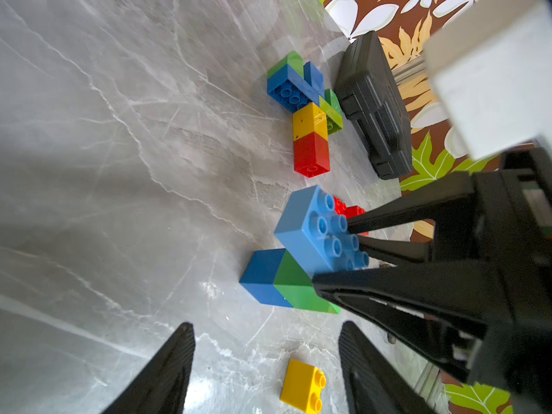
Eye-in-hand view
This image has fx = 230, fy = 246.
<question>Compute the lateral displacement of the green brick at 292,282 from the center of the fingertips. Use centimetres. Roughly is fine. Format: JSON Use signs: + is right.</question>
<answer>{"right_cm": 2}</answer>
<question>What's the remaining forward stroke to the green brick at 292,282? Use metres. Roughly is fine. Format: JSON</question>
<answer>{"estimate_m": 0.06}</answer>
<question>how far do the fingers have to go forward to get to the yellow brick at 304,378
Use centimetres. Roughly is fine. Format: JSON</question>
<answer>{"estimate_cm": 5}</answer>
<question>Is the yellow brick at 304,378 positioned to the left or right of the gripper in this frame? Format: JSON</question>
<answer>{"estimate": "right"}</answer>
